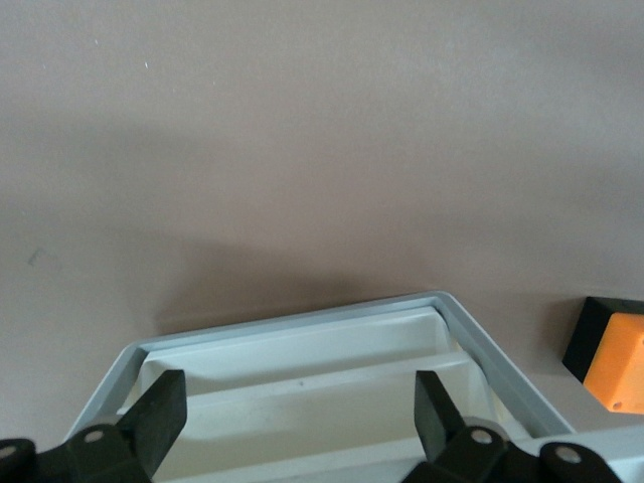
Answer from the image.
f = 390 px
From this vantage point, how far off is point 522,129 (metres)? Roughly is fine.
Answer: around 0.30 metres
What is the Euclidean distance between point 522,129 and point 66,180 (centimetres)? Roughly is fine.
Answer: around 36 centimetres
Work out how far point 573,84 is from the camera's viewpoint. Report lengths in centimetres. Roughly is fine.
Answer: around 29 centimetres
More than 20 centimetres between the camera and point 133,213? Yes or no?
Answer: yes
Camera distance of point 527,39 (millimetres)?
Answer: around 282 millimetres
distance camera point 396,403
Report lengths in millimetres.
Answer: around 266 millimetres
